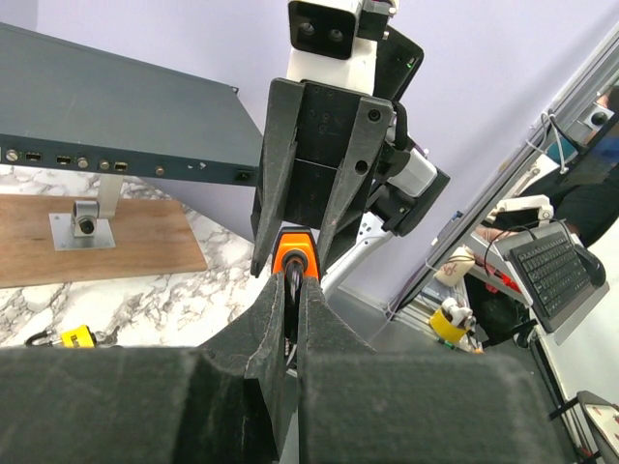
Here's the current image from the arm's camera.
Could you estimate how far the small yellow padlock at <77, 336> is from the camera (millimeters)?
561mm
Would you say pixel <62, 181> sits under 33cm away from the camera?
no
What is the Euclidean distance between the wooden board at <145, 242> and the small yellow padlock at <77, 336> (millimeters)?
260mm
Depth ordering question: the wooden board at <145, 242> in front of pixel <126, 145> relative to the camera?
no
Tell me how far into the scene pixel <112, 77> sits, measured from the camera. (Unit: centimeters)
59.0cm
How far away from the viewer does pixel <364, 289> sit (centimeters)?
99.2cm
